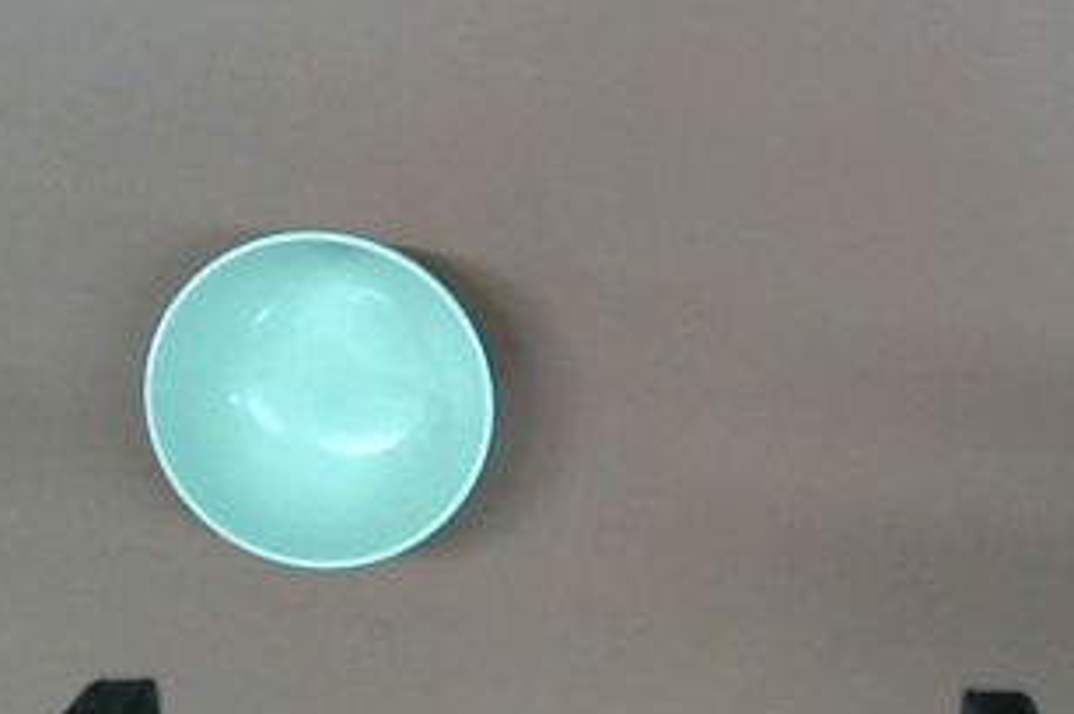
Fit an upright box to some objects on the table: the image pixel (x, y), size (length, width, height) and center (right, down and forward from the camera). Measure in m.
mint green bowl: [316, 400]; [0.134, 0.126, 0.040]; [-0.084, 0.015, 0.570] m

